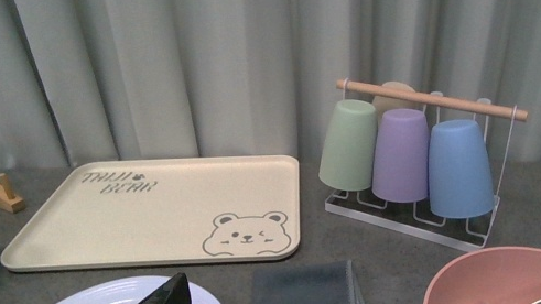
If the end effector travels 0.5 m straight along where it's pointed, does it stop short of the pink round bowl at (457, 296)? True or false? False.
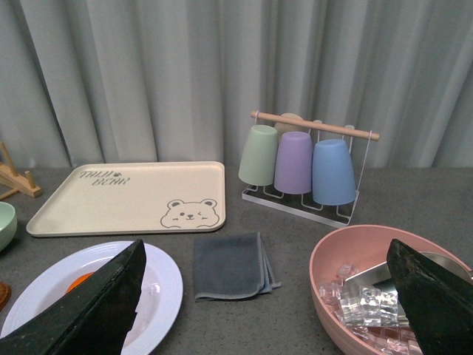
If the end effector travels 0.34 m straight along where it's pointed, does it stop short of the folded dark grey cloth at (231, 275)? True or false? False.
